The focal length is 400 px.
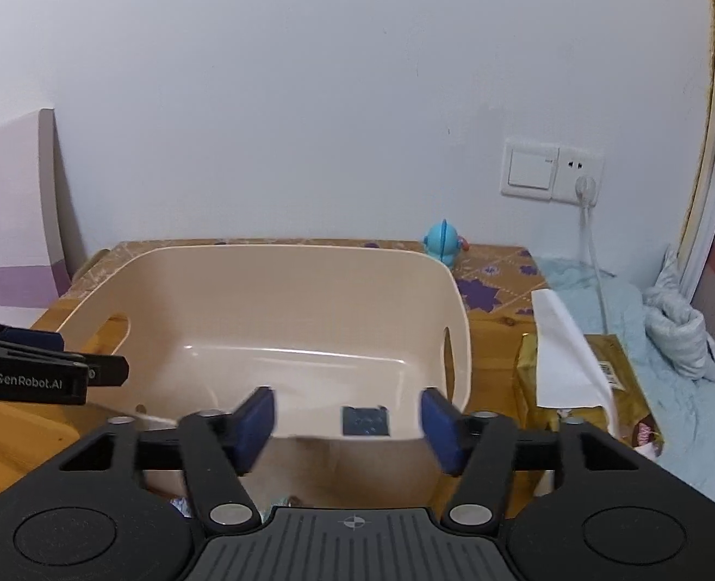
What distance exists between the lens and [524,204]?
600 millimetres

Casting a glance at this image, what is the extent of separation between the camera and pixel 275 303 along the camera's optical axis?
15.22 inches

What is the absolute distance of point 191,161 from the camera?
23.66 inches

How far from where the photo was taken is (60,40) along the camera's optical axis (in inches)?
18.56

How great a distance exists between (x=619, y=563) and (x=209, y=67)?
0.67 meters

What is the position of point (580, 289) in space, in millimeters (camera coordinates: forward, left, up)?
(543, -334, 4)

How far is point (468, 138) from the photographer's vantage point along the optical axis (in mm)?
558

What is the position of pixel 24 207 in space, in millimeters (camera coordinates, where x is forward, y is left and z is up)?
(561, 625, 163)

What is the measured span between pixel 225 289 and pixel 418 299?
0.18m

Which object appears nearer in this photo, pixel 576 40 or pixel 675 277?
pixel 576 40

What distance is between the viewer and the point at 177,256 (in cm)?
36.8

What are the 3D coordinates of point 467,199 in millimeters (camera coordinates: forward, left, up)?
(606, -171, 143)

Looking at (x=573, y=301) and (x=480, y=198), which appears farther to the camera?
(x=480, y=198)

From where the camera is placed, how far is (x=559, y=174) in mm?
564

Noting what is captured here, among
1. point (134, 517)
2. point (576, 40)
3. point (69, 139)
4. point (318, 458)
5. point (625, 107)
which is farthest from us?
point (69, 139)

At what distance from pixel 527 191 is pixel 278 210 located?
399 millimetres

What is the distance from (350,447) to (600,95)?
2.026 feet

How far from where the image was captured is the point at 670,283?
0.58 metres

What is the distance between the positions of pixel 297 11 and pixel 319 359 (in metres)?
0.47

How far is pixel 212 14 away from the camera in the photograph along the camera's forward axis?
47.4cm

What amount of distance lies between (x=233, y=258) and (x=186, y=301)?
0.08 m

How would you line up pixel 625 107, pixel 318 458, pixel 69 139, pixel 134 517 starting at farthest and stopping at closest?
pixel 69 139
pixel 625 107
pixel 318 458
pixel 134 517
